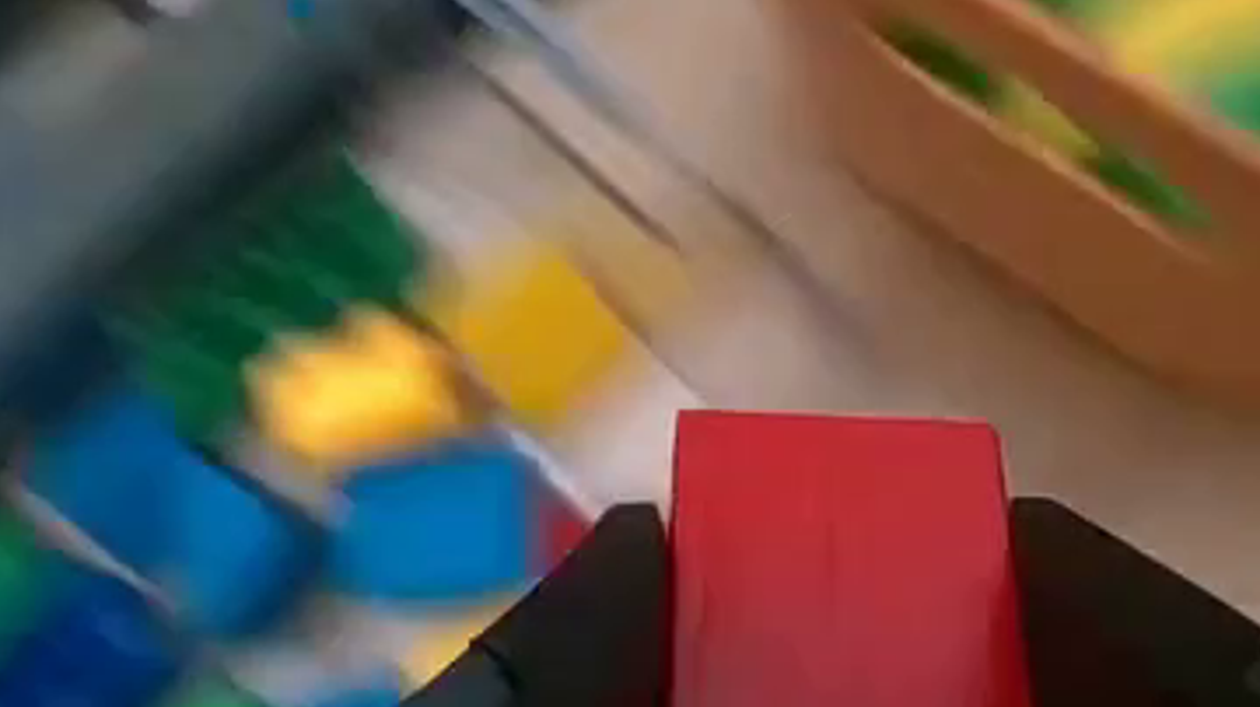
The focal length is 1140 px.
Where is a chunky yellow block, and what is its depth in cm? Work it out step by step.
Position in the image: (523, 316)
Edges: (484, 270), (582, 389)
Size in the image = sqrt((582 - 484)^2 + (389 - 270)^2) = 154 px
Actual size: about 3.4 cm
Depth = focal length * actual size / size in the image = 1140 * 3.4 / 154 = 25.2 cm
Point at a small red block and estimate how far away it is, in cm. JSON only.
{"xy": [852, 705], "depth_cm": 8.7}
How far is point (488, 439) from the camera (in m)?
0.237
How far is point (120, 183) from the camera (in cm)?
25.0
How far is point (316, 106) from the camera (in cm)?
27.0
